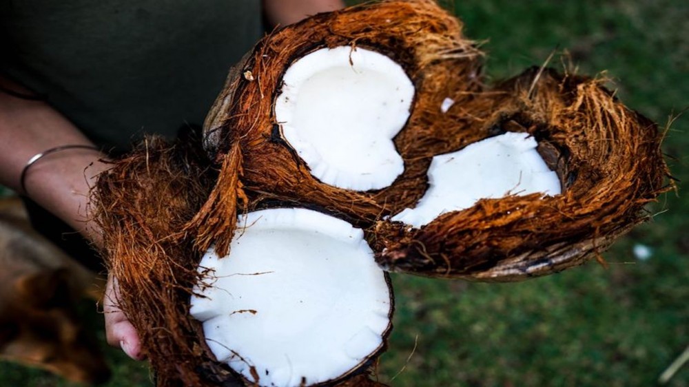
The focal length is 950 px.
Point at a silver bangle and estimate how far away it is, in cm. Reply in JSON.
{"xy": [46, 153], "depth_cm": 61.9}
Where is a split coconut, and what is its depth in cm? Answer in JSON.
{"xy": [245, 293], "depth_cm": 57.0}
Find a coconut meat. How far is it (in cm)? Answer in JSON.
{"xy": [482, 176], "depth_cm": 60.7}
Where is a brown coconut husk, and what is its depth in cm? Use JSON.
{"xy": [535, 223], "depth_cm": 54.9}
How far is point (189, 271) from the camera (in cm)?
55.7
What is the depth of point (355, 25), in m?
0.61
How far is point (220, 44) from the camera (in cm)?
67.5
